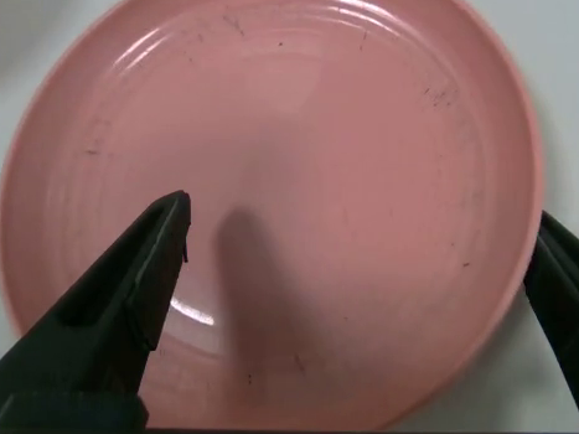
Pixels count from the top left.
### Depth to the spot at (531, 396), please.
about 11.0 centimeters

### Between the spot at (101, 211) and the spot at (435, 299), which is further from where the shot was taken?
the spot at (101, 211)

### The spot at (223, 17) and the spot at (46, 385): which of them is farther from the lens?
the spot at (223, 17)

### So how far away from us is the spot at (47, 392) in this picture?
about 6.3 centimeters

### What is the distance between the camera and the spot at (528, 106)?
about 11.7 centimeters

### Between the spot at (223, 17) and the spot at (47, 392), what's the distance?
about 15.2 centimeters

### Taking depth into account, what's the distance between the spot at (46, 385) and the spot at (528, 106)?
about 13.5 centimeters

